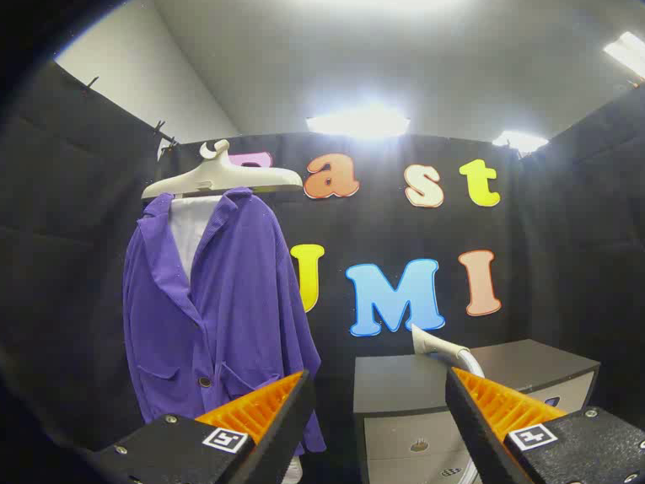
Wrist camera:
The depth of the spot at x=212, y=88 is 259.5 cm.
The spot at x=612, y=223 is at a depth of 58.5 cm.
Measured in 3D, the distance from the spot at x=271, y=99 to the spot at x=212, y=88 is 77.1 cm.
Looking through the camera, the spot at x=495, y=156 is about 113.7 cm away.
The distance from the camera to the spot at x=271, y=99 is 286.2 cm.
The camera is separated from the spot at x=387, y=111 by 286.6 cm.
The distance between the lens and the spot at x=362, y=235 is 105.5 cm.
